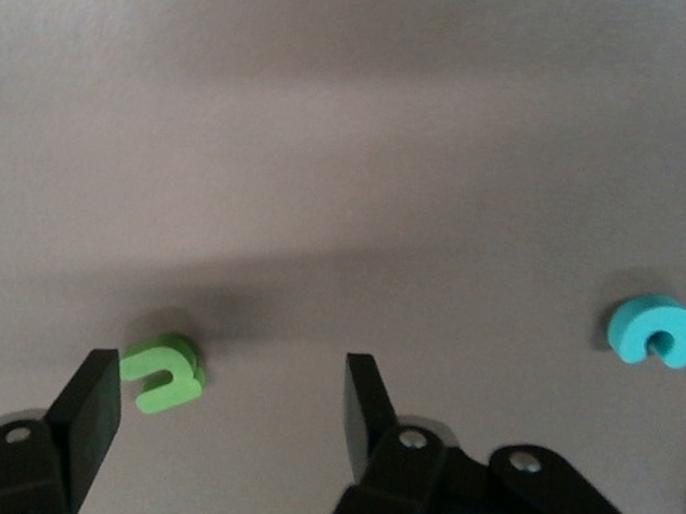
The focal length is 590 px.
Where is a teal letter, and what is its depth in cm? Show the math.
Location: (655, 330)
Endpoints: (651, 353), (657, 293)
Span in the image = sqrt((657 - 651)**2 + (353 - 293)**2) = 60 px
Physical span ~ 2.0 cm
Distance = focal length * physical span / span in the image = 590 * 2.0 / 60 = 19.7 cm
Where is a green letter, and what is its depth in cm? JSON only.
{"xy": [160, 372], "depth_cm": 20.4}
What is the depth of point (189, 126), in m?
0.179
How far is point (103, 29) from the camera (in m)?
0.171
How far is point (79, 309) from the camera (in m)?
0.198
